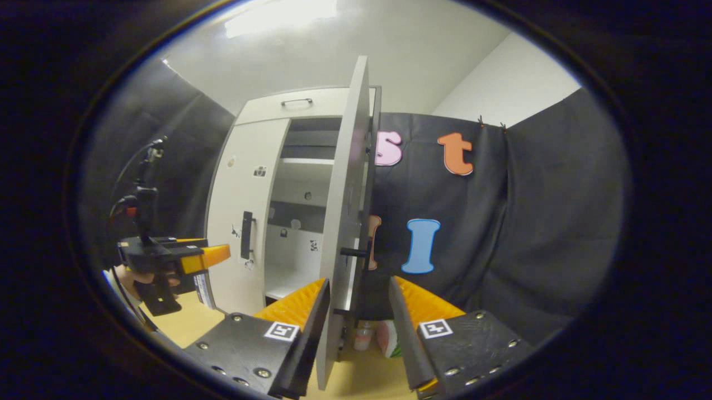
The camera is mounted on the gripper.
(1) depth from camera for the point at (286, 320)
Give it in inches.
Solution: 3
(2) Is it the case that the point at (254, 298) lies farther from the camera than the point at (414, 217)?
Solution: No
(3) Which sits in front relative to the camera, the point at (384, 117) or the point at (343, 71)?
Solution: point at (384, 117)
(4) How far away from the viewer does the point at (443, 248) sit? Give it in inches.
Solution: 29
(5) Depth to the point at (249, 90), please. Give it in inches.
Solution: 55
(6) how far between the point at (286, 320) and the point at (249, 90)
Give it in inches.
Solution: 91
